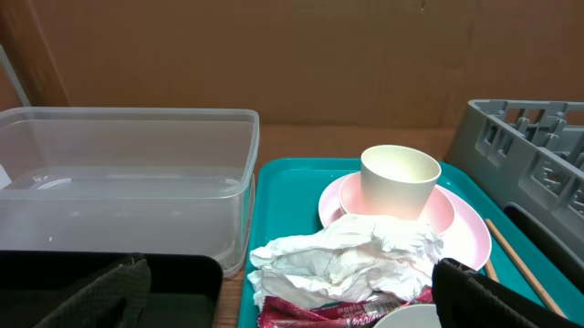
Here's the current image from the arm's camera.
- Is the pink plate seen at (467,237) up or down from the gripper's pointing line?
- Down.
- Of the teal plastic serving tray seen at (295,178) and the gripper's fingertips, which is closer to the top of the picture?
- The teal plastic serving tray seen at (295,178).
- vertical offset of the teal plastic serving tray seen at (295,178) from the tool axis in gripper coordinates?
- Down 0.138 m.
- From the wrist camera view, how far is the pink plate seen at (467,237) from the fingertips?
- 0.300 m.
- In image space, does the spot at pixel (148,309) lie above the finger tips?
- No.
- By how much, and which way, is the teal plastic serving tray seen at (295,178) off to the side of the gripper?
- Right 0.003 m.
